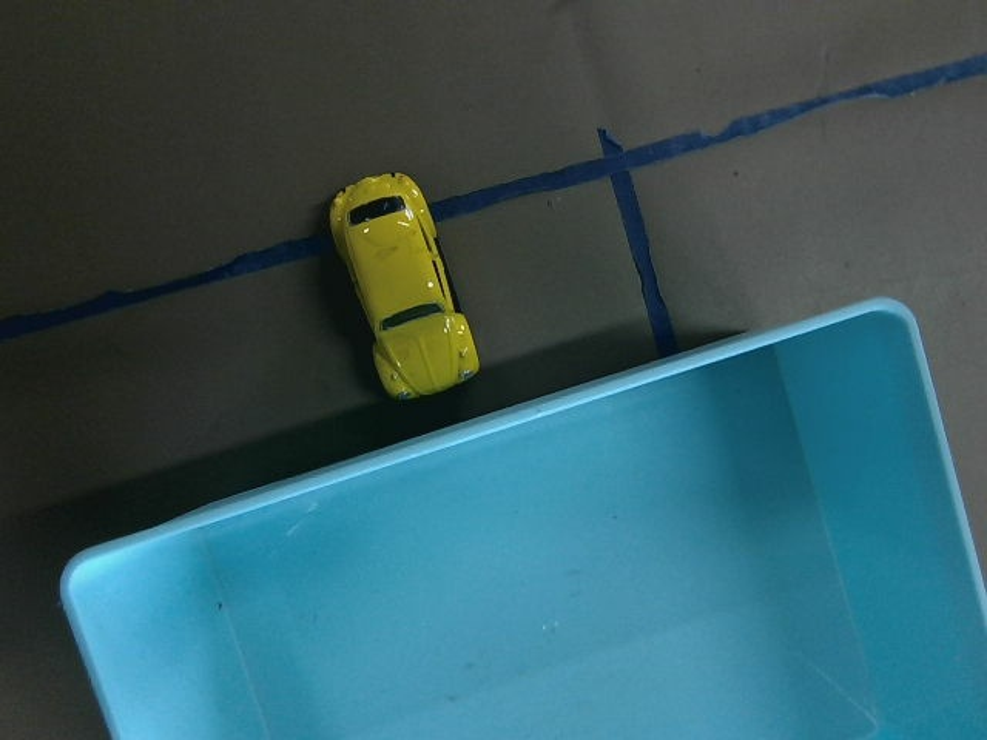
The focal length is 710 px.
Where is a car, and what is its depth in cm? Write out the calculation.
Position in the image: (381, 224)
Edge pixels: (366, 177), (438, 392)
Apparent size = sqrt((438 - 366)**2 + (392 - 177)**2) = 227 px
Physical size ~ 10.5 cm
Distance = focal length * physical size / apparent size = 710 * 10.5 / 227 = 32.8 cm
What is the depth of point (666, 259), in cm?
35.9
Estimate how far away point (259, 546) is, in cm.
35.2
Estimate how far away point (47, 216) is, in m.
0.341
